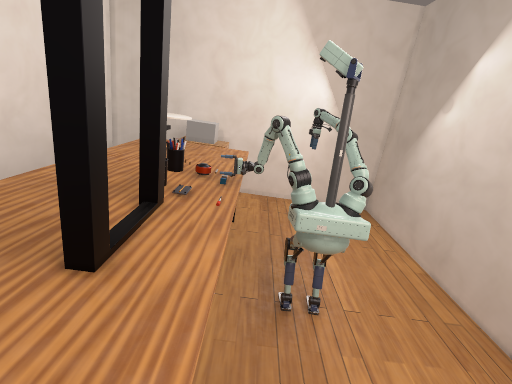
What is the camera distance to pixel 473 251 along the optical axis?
2.046 m

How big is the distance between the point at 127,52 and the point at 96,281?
3.547 metres

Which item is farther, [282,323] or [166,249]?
[282,323]

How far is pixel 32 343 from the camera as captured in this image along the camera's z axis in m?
0.511

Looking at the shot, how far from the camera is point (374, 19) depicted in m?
3.225

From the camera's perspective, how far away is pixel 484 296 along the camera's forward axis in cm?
190.4

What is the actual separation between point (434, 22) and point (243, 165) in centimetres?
294.3

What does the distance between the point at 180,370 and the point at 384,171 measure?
11.960ft

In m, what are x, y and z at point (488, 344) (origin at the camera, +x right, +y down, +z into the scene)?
(1.509, 0.990, 1.758)

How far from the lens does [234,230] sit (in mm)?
2767

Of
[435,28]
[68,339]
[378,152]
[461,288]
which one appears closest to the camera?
[68,339]

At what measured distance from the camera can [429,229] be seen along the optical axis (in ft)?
8.410

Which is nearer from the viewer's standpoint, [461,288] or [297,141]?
[461,288]

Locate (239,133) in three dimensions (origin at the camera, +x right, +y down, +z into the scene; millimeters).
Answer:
(-224, -793, 3671)

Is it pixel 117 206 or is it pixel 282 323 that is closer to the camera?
pixel 117 206

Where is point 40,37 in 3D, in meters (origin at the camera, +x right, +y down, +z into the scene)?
(-1.851, -1.327, 2.327)

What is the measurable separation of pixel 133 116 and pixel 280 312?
10.341 feet

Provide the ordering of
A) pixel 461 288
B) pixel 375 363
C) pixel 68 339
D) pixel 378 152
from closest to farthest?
pixel 68 339
pixel 375 363
pixel 461 288
pixel 378 152

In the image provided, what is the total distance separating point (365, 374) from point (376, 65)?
3.335 m

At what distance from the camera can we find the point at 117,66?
3.438m

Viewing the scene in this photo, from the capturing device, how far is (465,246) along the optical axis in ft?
6.973

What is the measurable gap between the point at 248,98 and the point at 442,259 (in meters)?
2.754

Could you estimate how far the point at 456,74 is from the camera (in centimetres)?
249.7
